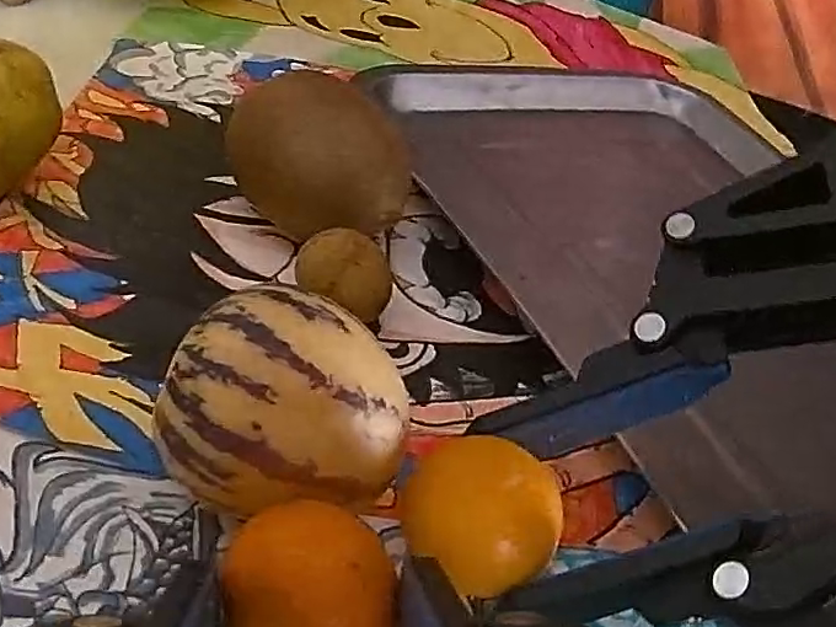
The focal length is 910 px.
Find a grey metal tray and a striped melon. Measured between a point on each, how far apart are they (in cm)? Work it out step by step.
Grey metal tray: pixel (561, 171), depth ≈ 36.3 cm
Striped melon: pixel (282, 398), depth ≈ 16.4 cm
Difference in the image plane ≈ 13.9 cm
Depth difference = 36.3 − 16.4 = 19.9 cm
Distance = √(difference in the image plane² + depth difference²) = √(13.9² + 19.9²) = 24.3 cm
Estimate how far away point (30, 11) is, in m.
0.417
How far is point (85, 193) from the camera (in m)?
0.290
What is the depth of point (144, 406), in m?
0.215
